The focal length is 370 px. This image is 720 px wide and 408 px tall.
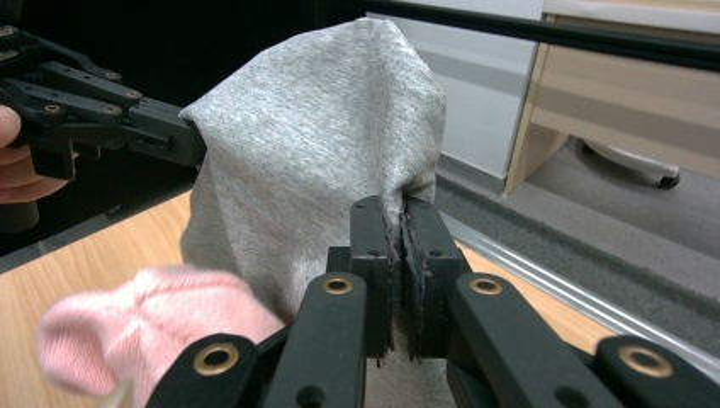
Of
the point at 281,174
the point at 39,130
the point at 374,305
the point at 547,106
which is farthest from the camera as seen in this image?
the point at 547,106

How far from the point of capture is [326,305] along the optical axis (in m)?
0.064

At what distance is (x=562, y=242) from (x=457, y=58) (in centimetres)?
74.7

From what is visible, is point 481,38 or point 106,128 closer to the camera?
point 106,128

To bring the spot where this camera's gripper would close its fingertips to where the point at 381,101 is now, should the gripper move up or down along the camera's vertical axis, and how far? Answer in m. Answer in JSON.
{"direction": "up", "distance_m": 0.040}

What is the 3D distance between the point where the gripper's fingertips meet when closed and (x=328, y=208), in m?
0.032

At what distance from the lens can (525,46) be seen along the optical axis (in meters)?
1.156

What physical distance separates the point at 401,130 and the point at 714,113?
123.6 cm

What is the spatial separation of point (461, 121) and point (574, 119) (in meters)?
0.405

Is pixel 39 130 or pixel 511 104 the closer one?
pixel 39 130

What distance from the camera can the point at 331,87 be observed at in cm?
14.9

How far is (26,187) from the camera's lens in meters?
0.215

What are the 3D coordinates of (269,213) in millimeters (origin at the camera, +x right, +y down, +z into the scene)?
(-40, 4, 164)

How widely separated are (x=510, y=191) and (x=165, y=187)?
4.611 ft

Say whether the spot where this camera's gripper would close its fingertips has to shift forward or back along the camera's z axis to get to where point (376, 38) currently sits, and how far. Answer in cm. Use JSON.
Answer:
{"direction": "forward", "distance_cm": 2.0}

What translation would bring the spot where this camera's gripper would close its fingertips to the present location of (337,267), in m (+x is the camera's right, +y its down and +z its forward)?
(-0.014, 0.009, -0.025)

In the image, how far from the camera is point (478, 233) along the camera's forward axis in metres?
1.296

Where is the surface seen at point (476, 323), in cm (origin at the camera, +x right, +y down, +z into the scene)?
(1.9, 2.0, 6.1)

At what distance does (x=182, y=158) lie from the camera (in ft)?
0.645

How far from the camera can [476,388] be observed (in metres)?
0.063

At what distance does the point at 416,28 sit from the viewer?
139.7cm

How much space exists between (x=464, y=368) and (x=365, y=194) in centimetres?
6.7

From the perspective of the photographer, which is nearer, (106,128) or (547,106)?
(106,128)

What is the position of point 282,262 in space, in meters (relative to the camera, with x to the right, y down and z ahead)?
(-0.034, 0.026, 0.166)

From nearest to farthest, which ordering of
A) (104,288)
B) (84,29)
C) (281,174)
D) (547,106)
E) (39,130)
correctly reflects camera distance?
(281,174) → (39,130) → (104,288) → (84,29) → (547,106)

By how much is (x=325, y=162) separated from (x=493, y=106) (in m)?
1.336

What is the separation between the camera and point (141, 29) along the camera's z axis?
43.32 inches
